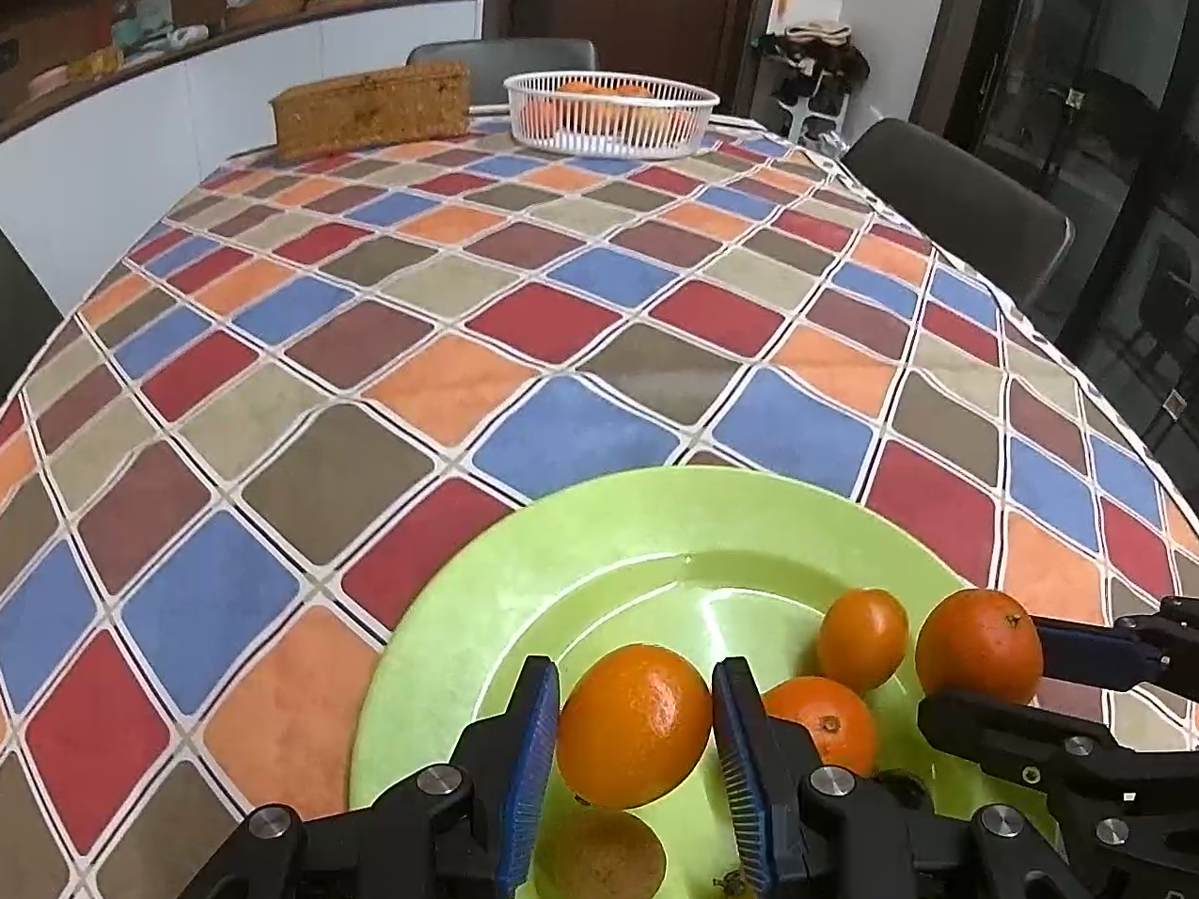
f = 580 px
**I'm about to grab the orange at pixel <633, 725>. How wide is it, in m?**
About 0.030 meters

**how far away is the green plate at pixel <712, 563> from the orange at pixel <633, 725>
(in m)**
About 0.096 meters

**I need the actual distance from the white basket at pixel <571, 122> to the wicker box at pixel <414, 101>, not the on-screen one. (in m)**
About 0.203 meters

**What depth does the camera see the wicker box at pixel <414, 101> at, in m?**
About 0.522 meters

